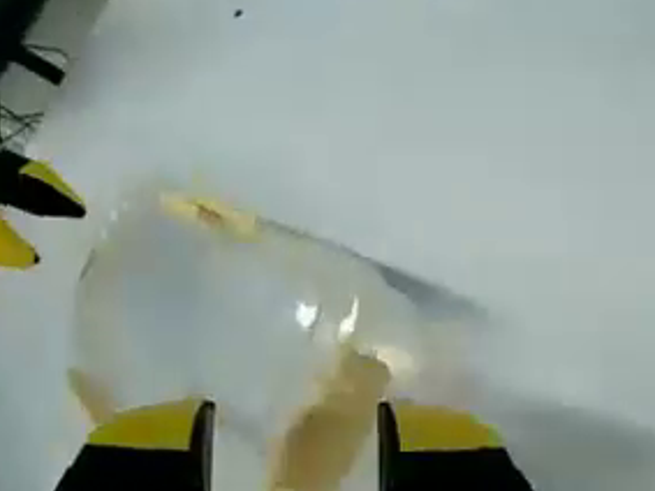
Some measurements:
Q1. Now find how far the spot at x=21, y=22 is from the spot at x=42, y=348.
A: 610 centimeters B: 287 centimeters C: 1297 centimeters
A1. A

Q2. Of the spot at x=470, y=392 and the spot at x=607, y=401, which has the smaller depth?
A: the spot at x=470, y=392 B: the spot at x=607, y=401
A2. B

Q3. Is the spot at x=21, y=22 nearer to the camera than the spot at x=621, y=144, or the other way round?
A: the spot at x=621, y=144 B: the spot at x=21, y=22
A3. A

Q4. Which of the spot at x=61, y=311 and the spot at x=371, y=28 is at the front, depth-wise?
A: the spot at x=61, y=311 B: the spot at x=371, y=28
A4. B

Q5. Estimate how far from the lens the spot at x=42, y=348 is.
A: 43 centimeters B: 28 centimeters
A5. A

